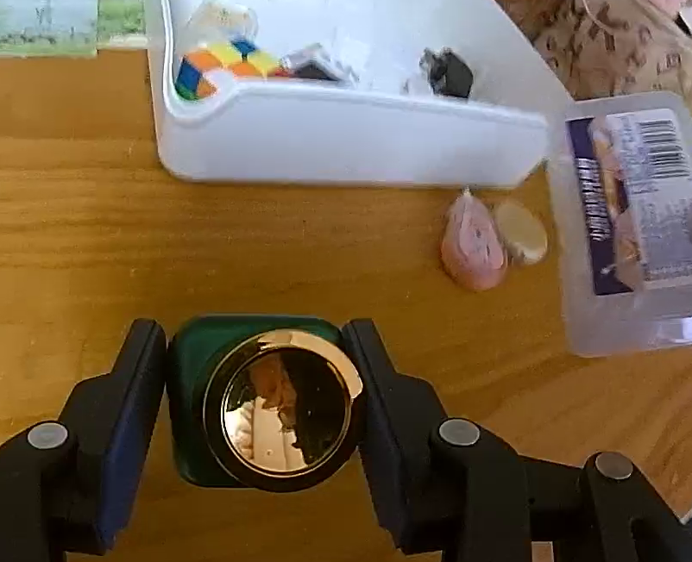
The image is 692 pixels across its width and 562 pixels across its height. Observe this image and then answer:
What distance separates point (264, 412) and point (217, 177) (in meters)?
0.226

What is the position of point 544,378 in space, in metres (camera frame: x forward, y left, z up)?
(0.332, -0.132, -0.067)

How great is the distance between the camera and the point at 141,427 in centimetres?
8.8

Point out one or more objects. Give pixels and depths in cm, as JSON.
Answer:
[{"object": "small beige round tin", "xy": [521, 231], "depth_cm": 37.6}, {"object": "shiny gold cap", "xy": [279, 409], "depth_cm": 9.3}, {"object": "colourful puzzle cube", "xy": [225, 59], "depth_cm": 28.0}, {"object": "pink tape roll", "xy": [474, 244], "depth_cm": 34.2}, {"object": "white bin", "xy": [333, 139], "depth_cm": 29.3}, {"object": "patterned bag", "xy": [620, 37], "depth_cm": 48.7}]

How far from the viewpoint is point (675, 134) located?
157mm

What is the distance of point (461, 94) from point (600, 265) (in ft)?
1.054

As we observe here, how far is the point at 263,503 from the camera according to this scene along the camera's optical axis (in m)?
0.223

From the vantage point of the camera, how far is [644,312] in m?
0.148

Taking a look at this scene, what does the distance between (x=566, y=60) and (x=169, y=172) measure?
502 mm

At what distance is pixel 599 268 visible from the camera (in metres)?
0.155

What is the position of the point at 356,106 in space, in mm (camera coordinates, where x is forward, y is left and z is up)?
(272, -7, 92)

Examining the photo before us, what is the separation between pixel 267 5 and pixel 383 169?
214mm

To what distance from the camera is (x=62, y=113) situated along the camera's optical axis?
0.282 m

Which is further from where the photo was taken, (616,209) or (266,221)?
(266,221)

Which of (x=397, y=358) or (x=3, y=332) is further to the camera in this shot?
(x=397, y=358)

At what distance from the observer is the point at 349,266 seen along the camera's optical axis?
0.312 metres

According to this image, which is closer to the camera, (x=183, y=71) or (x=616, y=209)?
(x=616, y=209)

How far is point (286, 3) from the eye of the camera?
43.7 centimetres
